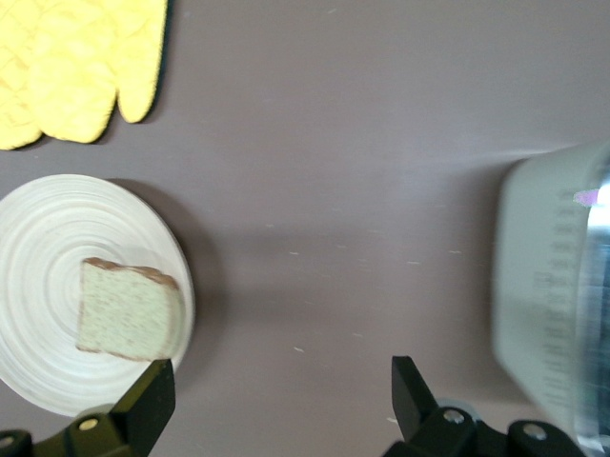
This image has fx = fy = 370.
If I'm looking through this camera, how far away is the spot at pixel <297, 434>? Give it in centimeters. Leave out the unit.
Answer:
46.4
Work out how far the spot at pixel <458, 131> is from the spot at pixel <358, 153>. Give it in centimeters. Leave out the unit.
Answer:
11.4
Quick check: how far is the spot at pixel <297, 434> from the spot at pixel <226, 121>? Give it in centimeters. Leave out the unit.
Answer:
40.2
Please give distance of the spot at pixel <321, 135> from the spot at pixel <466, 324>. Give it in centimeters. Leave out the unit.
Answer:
27.8
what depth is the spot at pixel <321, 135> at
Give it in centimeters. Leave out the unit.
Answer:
43.4
